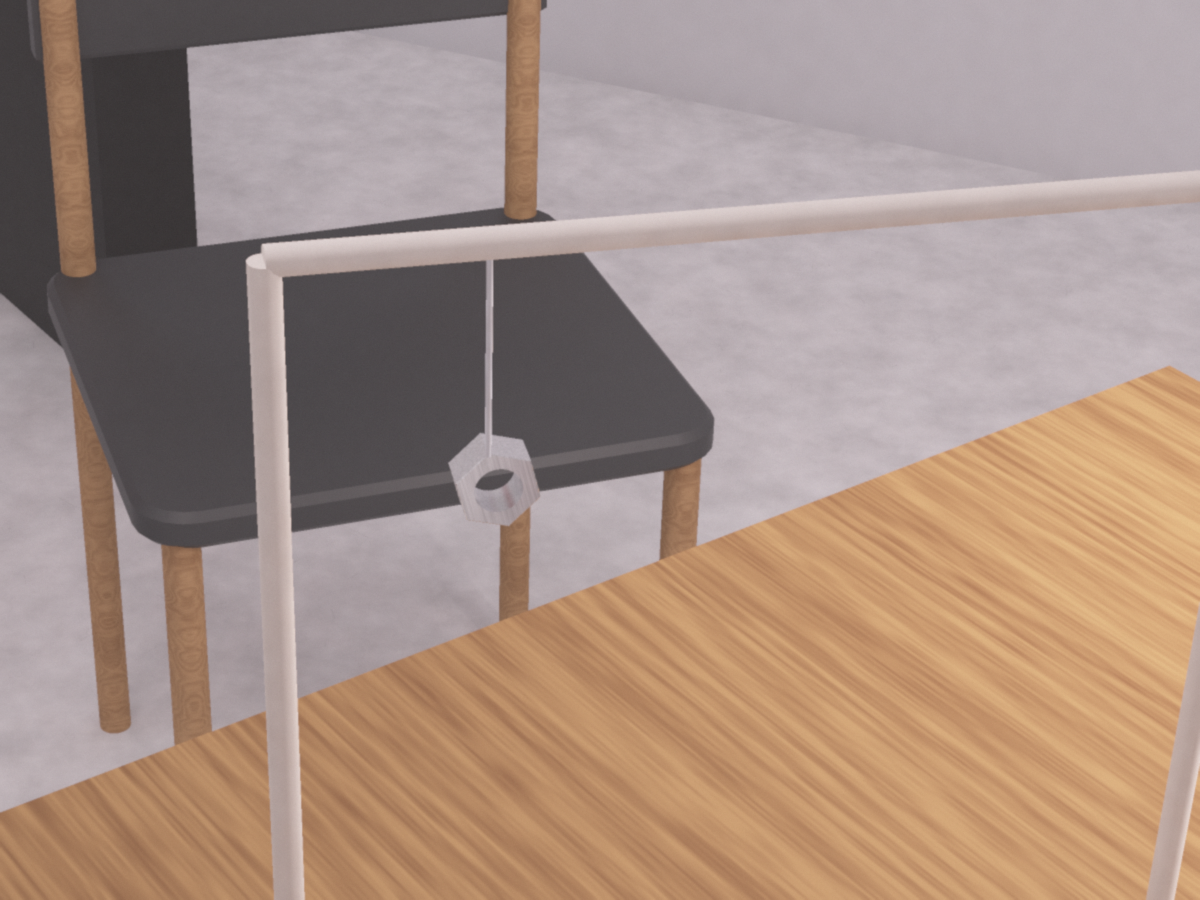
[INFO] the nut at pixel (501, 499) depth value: 0.85 m.
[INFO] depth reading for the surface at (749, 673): 1.28 m.
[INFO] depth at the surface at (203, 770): 1.20 m.
